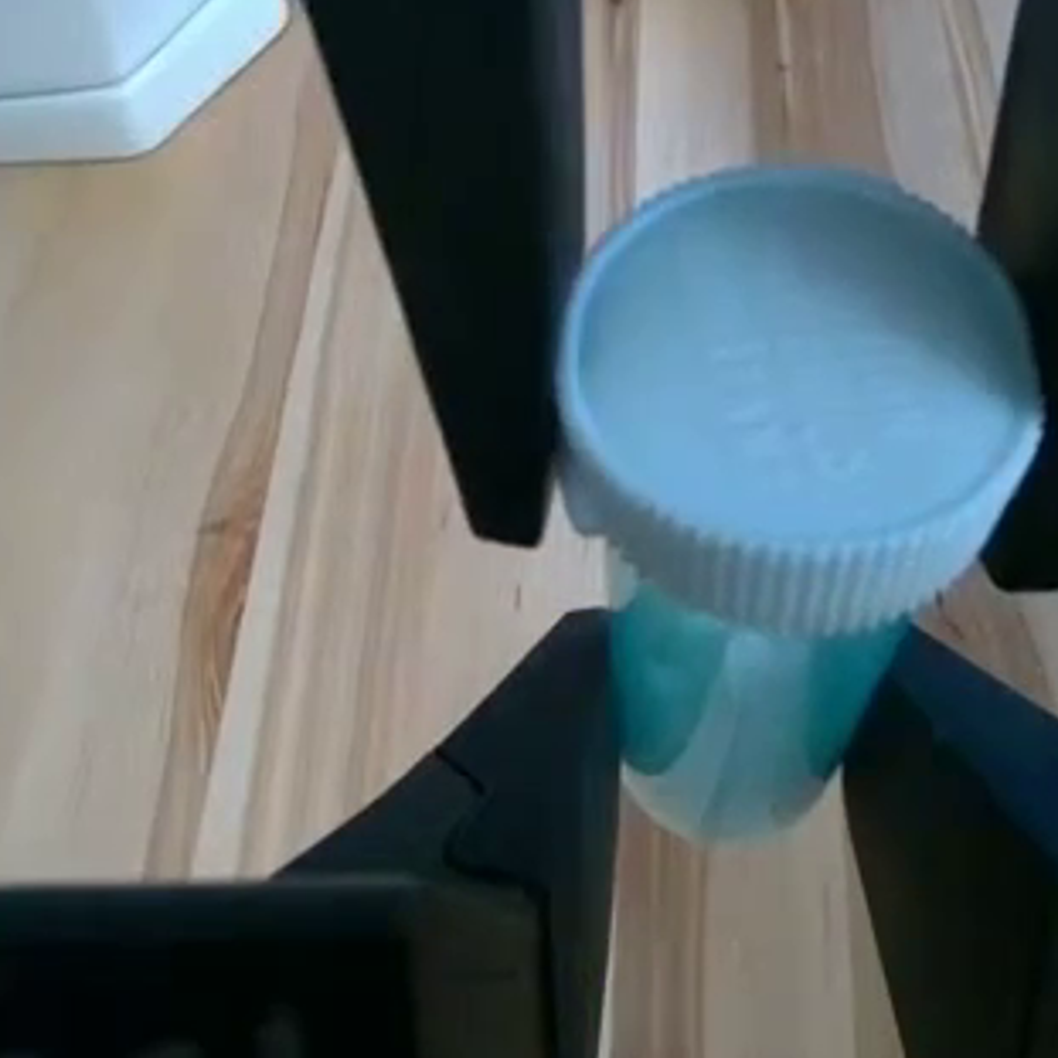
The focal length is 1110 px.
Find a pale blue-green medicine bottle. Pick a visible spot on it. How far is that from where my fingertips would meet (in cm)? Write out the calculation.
Where the fingertips would meet: pixel (733, 651), depth ≈ 10.9 cm
Pale blue-green medicine bottle: pixel (797, 365), depth ≈ 6.2 cm
Forward = object depth - fingertip depth = 6.2 - 10.9 = -4.7 cm
Right of the fingertips ≈ -0.1 cm
Down from the fingertips ≈ -2.4 cm
Distance = √(forward² + right² + down²) = √((-4.7)² + (-0.1)² + (-2.4)²) = 5.3 cm
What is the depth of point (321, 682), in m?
0.24
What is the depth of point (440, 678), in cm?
24.0
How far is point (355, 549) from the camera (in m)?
0.26
